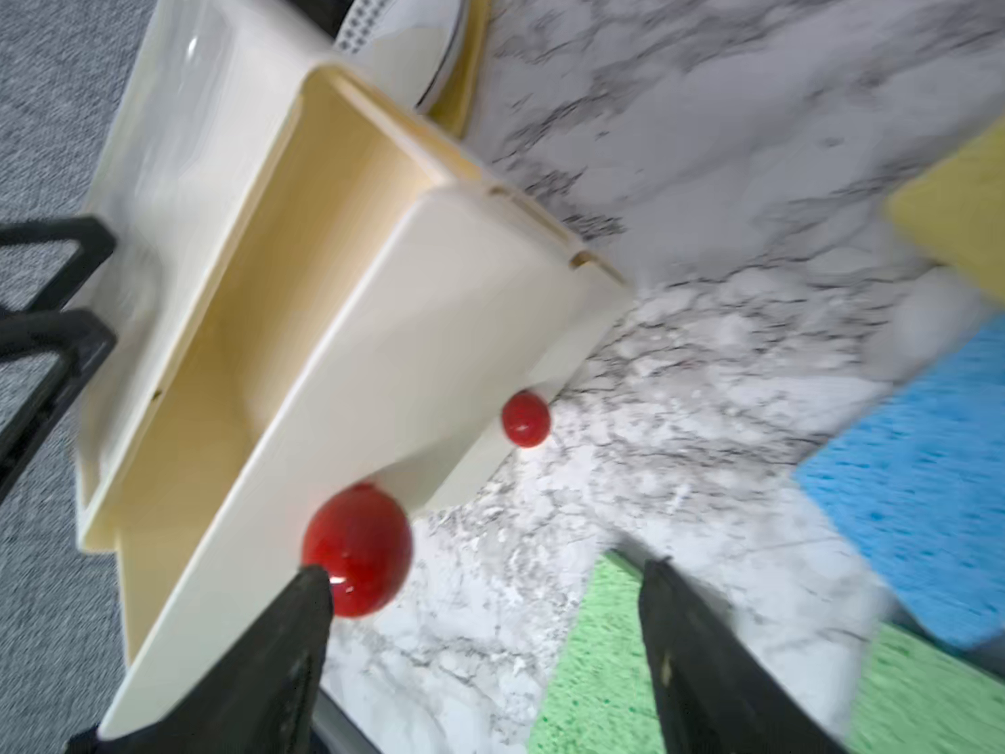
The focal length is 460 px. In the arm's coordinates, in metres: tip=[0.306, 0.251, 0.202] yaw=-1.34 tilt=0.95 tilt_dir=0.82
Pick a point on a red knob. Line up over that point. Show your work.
Red knob: at (356, 535)
Spot straight below the gripper: (712, 526)
Offset right in the picture ≈ -0.040 m
Offset up in the picture ≈ 0.008 m
Picture right, in the arm's axes = (cos(yaw), sin(yaw)) = (cos(-1.34), sin(-1.34)) = (0.229, -0.973)
Picture up, in the arm's axes = (-sin(yaw), cos(yaw)) = (0.973, 0.229)
Move = offset right × picture right + offset up × picture up = -0.040 × (0.229, -0.973) + 0.008 × (0.973, 0.229) = (-0.001, 0.041) m
New position = tip + move = (0.306, 0.251) + (-0.001, 0.041) = (0.305, 0.292) m
Distance to move = √((-0.001)² + 0.041²) = 0.041 m
Lined up to begin with (within 0.02 m)? 0.041 ≥ 0.02, so no
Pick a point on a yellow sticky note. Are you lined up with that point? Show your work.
Yellow sticky note: at (984, 224)
Spot straight below the gripper: (712, 526)
Offset right in the picture ≈ 0.120 m
Offset up in the picture ≈ 0.114 m
Picture right, in the arm's axes = (cos(yaw), sin(yaw)) = (cos(-1.34), sin(-1.34)) = (0.229, -0.973)
Picture up, in the arm's axes = (-sin(yaw), cos(yaw)) = (0.973, 0.229)
Move = offset right × picture right + offset up × picture up = 0.120 × (0.229, -0.973) + 0.114 × (0.973, 0.229) = (0.138, -0.091) m
New position = tip + move = (0.306, 0.251) + (0.138, -0.091) = (0.444, 0.160) m
Distance to move = √(0.138² + (-0.091)²) = 0.165 m
Lined up (within 0.02 m)? 0.165 ≥ 0.02, so no
